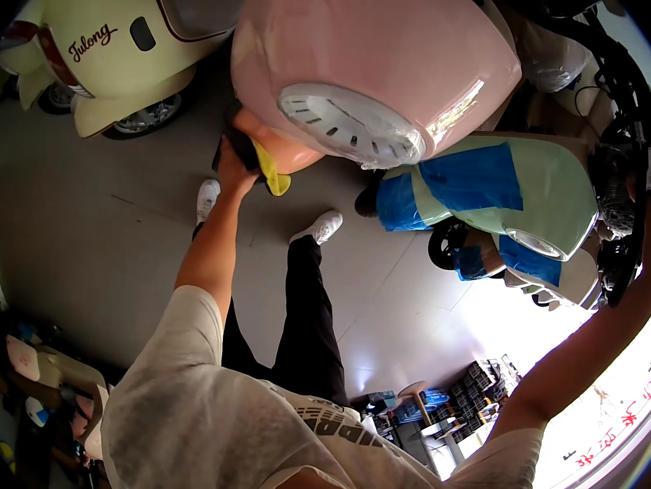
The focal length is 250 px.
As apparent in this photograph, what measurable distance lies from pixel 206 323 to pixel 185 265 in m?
0.120

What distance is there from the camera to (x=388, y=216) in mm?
796

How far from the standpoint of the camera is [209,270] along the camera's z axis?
35.8 cm

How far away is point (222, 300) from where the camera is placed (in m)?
0.357

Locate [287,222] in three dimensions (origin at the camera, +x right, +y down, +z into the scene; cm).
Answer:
(-18.7, -11.1, 123.3)

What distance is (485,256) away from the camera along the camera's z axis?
1053 millimetres

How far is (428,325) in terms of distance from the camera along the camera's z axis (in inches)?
79.73

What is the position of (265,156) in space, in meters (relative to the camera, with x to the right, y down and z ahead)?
(-0.138, -0.202, 0.538)

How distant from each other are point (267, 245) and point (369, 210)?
0.584 m

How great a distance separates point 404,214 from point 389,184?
10.8cm

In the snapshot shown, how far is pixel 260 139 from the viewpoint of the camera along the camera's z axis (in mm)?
611

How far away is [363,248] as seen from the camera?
1.346 metres

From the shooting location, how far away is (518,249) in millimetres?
716

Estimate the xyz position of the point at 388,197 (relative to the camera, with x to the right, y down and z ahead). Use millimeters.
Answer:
(203, -151, 775)

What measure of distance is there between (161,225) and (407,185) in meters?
1.195

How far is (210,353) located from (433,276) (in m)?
1.632

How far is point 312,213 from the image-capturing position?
47.47 inches
